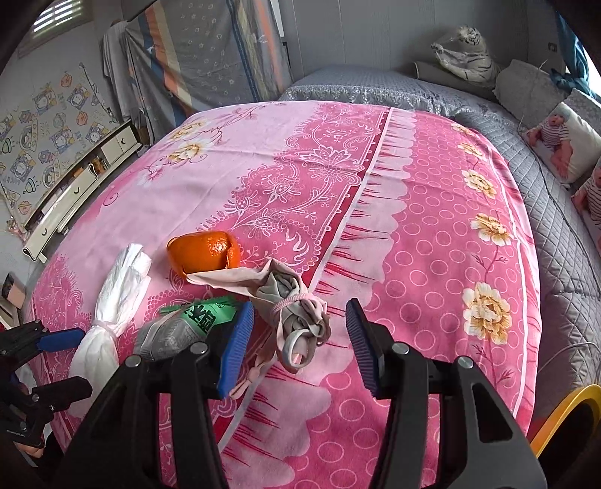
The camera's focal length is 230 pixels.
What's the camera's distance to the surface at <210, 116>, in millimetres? 468mm
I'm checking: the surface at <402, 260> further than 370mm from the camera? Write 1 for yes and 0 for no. 0
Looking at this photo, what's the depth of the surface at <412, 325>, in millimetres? 132mm
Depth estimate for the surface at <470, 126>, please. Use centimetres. 68.5cm
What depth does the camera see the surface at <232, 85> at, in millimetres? 1487mm
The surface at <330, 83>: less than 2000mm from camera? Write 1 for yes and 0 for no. 1
